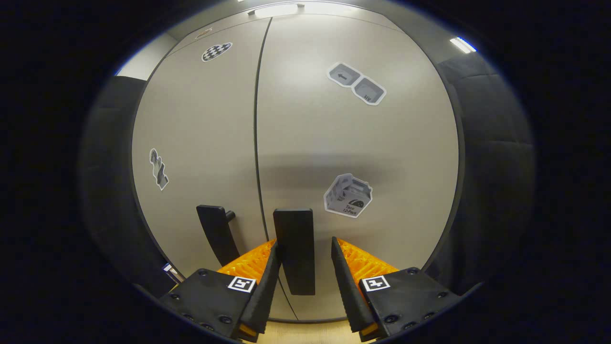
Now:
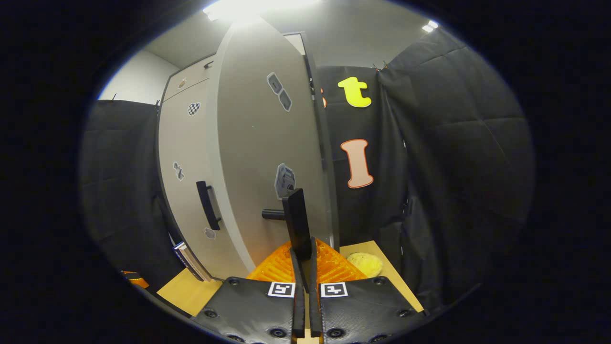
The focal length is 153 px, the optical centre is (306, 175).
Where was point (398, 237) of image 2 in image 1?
hidden
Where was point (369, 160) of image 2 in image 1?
hidden
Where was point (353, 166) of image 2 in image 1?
hidden
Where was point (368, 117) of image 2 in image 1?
hidden
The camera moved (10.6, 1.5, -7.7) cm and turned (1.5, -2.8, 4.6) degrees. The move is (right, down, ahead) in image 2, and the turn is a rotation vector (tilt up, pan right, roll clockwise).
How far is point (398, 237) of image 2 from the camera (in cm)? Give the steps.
In image 1: hidden, so can't triangulate
Depth ~ 81.9 cm
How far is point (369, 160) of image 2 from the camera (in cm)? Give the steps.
In image 1: hidden, so can't triangulate
Depth ~ 85.6 cm
